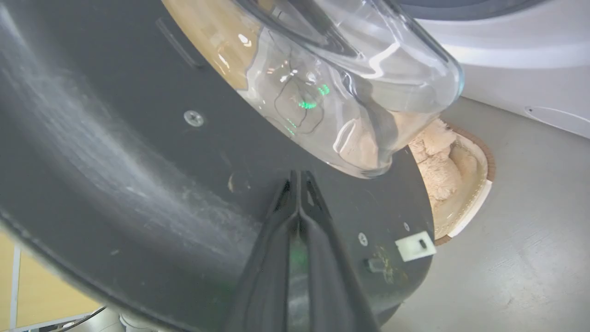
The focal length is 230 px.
**camera to the surface at [434, 133] distance pls
Tell me briefly.**
Somewhere near 405 millimetres.

**Compute the norm of the vector from the surface at [459, 142] to the surface at [467, 278]. Tell me briefly.**
Looks like 302 millimetres.

**I'm trying to figure out how much farther back the surface at [467, 278] is than the surface at [542, 213]. Any idea? Tell me briefly.**
Approximately 68 millimetres.

